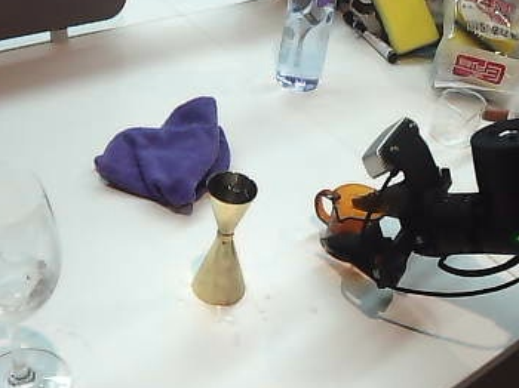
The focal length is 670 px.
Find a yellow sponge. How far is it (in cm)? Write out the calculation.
Location: (411, 30)
Edge pixels: (383, 24), (427, 6)
Apparent size = sqrt((427 - 383)**2 + (24 - 6)**2) = 48 px
Actual size ~ 7.3 cm
Depth = focal length * actual size / apparent size = 670 * 7.3 / 48 = 101.9 cm
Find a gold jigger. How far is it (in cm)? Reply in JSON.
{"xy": [217, 285], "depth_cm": 62.9}
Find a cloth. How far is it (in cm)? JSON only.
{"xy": [163, 163], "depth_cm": 72.6}
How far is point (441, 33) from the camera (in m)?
1.038
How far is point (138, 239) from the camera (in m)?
0.688
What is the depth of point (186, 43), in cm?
98.8
